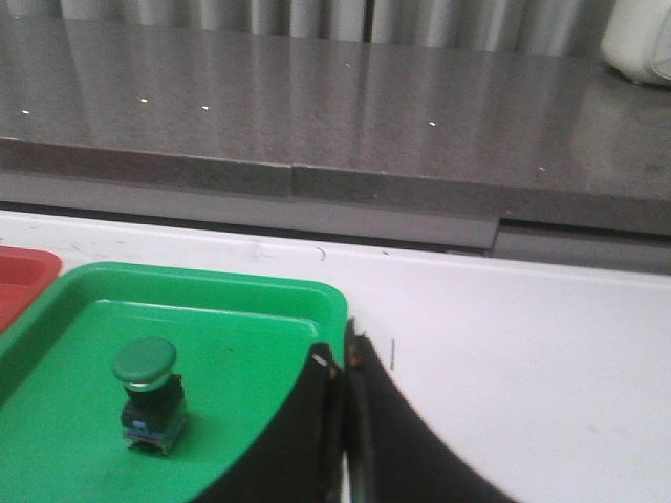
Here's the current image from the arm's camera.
Of the two, the surface at (x=80, y=268) and the surface at (x=338, y=406), which is closest to the camera? Use a full sentence.

Of the surface at (x=80, y=268) and the surface at (x=338, y=406), the one in front from the camera's view is the surface at (x=338, y=406).

Taking 30 centimetres as the threshold, is the surface at (x=544, y=329) beyond it from the camera?

Yes

depth of the surface at (x=597, y=214)
[centimetres] Use a full sentence.

The surface at (x=597, y=214) is at a depth of 52.2 centimetres.

Depth of the surface at (x=217, y=363) from the viewer (centimetres)? Use a full sentence.

The camera sees the surface at (x=217, y=363) at a depth of 42.1 centimetres.

How far from the camera would you say the surface at (x=374, y=303) is (centimetres)? Use a full sentence.

The range from the camera to the surface at (x=374, y=303) is 49.8 centimetres.

Where along the depth axis is the surface at (x=280, y=397), counting from the camera (centimetres)? Use a full sentence.

Relative to the camera, the surface at (x=280, y=397) sits at a depth of 39.6 centimetres.

Give an estimate of the distance between the surface at (x=544, y=329) and the surface at (x=80, y=268). [centimetres] Use a full sentence.

The actual distance between the surface at (x=544, y=329) and the surface at (x=80, y=268) is close to 42.8 centimetres.

